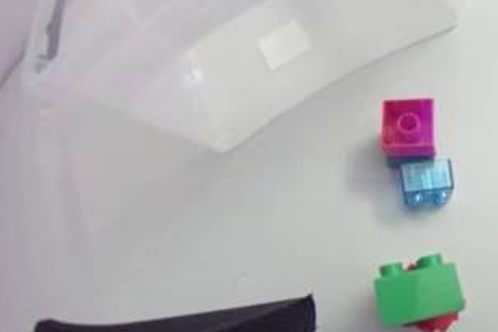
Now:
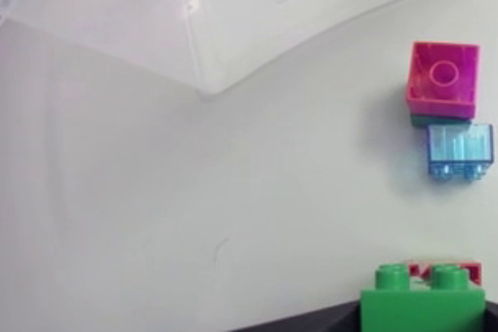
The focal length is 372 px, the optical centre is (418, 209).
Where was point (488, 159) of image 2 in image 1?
[450, 185]
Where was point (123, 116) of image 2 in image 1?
[140, 174]
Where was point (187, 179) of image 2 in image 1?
[205, 224]
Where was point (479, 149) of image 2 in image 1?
[442, 180]
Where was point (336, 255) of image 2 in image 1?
[336, 277]
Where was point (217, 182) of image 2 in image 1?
[231, 225]
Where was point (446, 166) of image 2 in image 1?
[417, 194]
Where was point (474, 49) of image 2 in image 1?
[430, 102]
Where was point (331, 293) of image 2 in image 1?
[340, 309]
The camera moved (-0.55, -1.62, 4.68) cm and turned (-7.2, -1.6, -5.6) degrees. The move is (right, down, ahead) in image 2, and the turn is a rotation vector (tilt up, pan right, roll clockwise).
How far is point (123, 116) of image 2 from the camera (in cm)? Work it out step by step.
Same point in image 1: (140, 174)
Lens distortion: too large to triangulate
Depth ≈ 21.2 cm
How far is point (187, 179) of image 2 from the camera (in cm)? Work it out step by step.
Same point in image 1: (205, 224)
Lens distortion: too large to triangulate
Depth ≈ 20.7 cm
